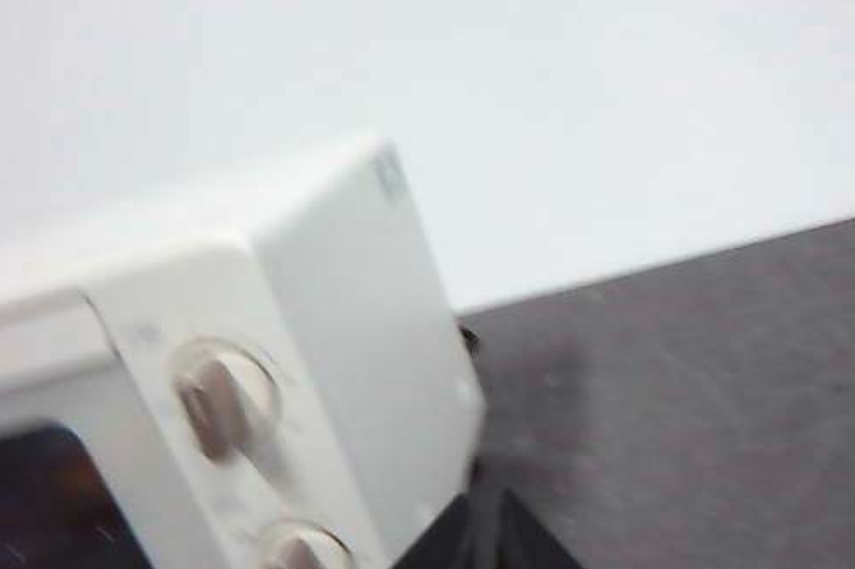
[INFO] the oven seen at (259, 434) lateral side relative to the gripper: left
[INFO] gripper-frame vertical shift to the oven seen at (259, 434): down 64 mm
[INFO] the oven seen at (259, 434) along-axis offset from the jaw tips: 142 mm
